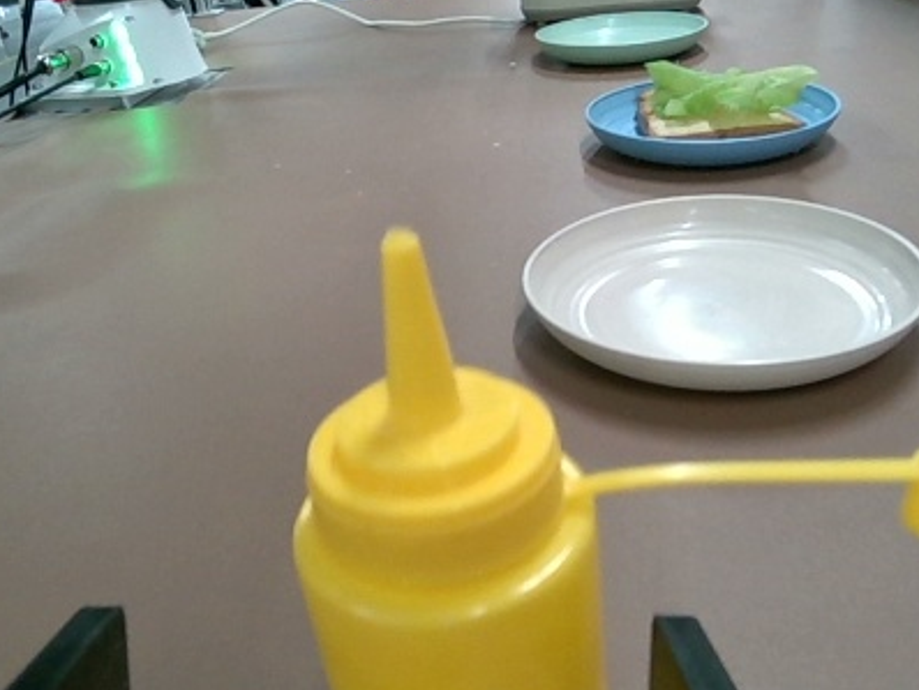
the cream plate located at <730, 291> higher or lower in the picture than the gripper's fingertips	higher
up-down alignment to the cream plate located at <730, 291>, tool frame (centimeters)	up: 3.2
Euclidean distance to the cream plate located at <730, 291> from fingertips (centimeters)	35.2
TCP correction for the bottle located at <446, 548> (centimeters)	right: 0.9 / up: 3.2
